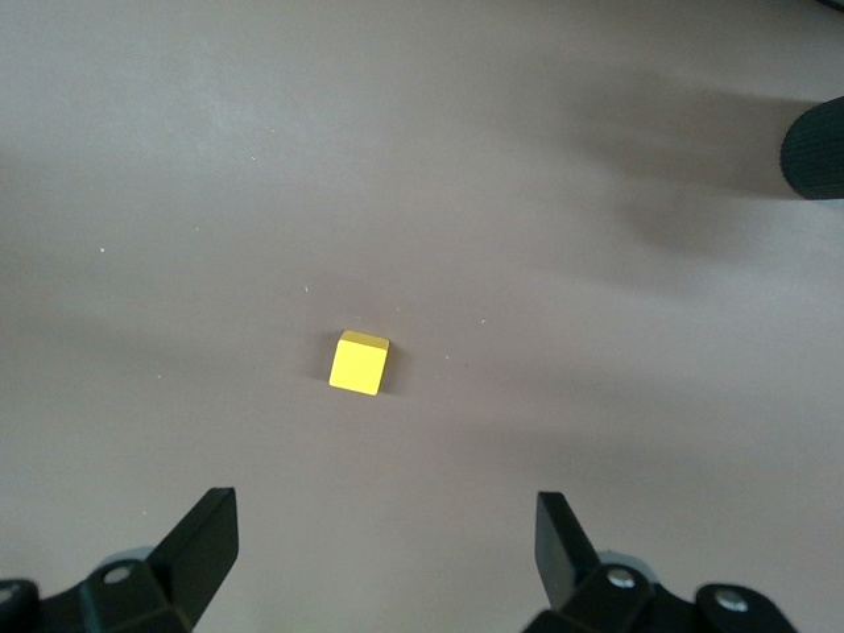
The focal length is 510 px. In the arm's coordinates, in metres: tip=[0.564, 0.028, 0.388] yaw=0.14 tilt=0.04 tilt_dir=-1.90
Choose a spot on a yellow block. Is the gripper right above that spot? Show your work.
Yellow block: at (359, 363)
Spot straight below the gripper: (418, 319)
Offset right in the image ≈ -0.059 m
Offset up in the image ≈ -0.037 m
Image right, in the arm's axes = (cos(yaw), sin(yaw)) = (cos(0.14), sin(0.14)) = (0.990, 0.140)
Image up, in the arm's axes = (-sin(yaw), cos(yaw)) = (-0.140, 0.990)
Move = offset right × image right + offset up × image up = -0.059 × (0.990, 0.140) + (-0.037) × (-0.140, 0.990) = (-0.053, -0.045) m
Goal = tip + move = (0.564, 0.028) + (-0.053, -0.045) = (0.511, -0.017) m
Distance to move = √((-0.053)² + (-0.045)²) = 0.070 m
Lined up (within 0.02 m)? 0.070 ≥ 0.02, so no
